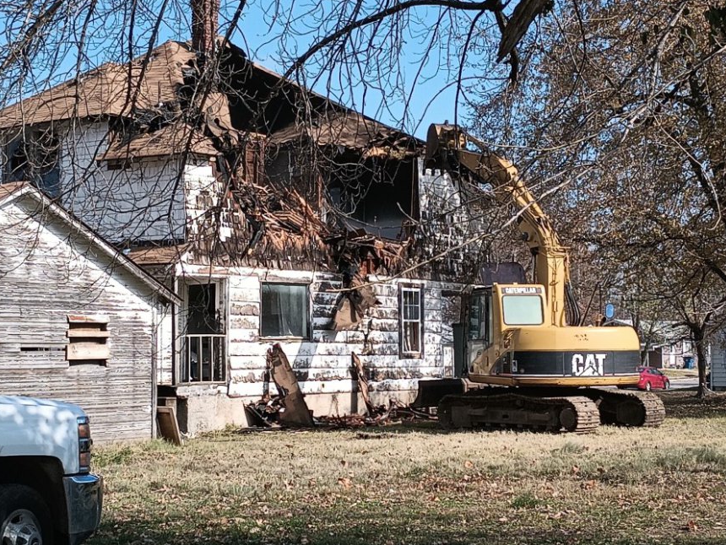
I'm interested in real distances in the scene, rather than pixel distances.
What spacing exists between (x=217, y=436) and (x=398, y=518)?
10.6 metres

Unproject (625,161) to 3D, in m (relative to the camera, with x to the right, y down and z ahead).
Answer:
(3.18, -1.34, 12.28)

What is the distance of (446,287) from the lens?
28.0m

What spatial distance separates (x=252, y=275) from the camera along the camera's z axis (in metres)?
22.4

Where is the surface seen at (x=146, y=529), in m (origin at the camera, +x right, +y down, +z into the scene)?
(-2.10, 2.49, 9.85)

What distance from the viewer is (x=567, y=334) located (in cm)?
1992

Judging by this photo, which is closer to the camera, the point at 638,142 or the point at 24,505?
the point at 24,505

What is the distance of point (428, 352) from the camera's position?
27.2 metres

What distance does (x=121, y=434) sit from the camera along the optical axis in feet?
60.3

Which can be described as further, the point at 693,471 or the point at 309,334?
the point at 309,334

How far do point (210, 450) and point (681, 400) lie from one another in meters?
21.6

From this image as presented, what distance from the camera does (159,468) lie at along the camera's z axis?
1467 centimetres

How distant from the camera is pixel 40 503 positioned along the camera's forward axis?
766 centimetres

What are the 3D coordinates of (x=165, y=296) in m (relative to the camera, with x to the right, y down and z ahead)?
(-3.65, 0.44, 18.72)

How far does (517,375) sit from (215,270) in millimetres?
6643

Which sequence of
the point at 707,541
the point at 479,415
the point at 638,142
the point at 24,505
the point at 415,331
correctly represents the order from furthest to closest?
1. the point at 415,331
2. the point at 479,415
3. the point at 638,142
4. the point at 707,541
5. the point at 24,505

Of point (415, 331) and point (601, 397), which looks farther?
point (415, 331)

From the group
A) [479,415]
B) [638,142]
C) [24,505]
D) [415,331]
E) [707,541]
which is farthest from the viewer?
[415,331]

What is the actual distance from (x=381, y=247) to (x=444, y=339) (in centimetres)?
402

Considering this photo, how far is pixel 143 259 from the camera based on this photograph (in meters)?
20.4

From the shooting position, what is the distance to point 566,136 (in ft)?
26.7

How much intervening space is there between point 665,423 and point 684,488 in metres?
10.1

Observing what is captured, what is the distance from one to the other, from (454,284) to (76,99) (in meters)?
21.8
